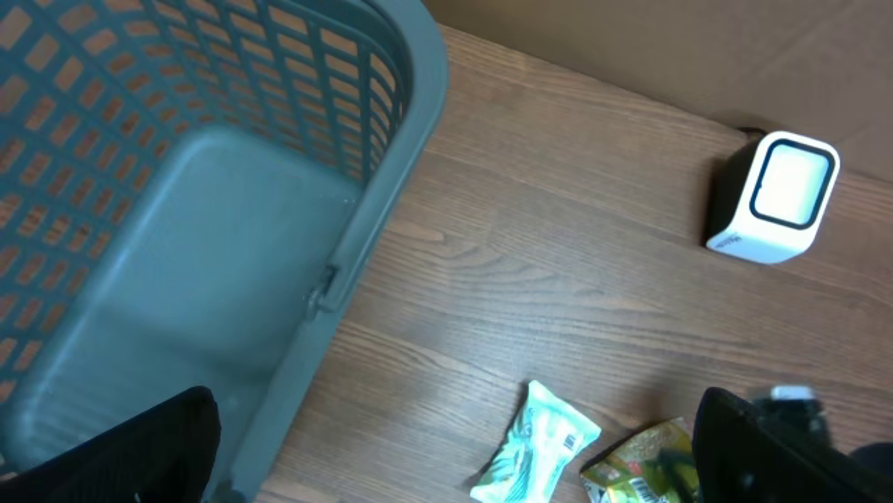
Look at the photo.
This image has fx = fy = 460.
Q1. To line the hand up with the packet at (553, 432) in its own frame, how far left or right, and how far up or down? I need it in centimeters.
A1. right 10.1, then down 27.6

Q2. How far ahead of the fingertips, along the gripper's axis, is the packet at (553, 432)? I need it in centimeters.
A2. 24.6

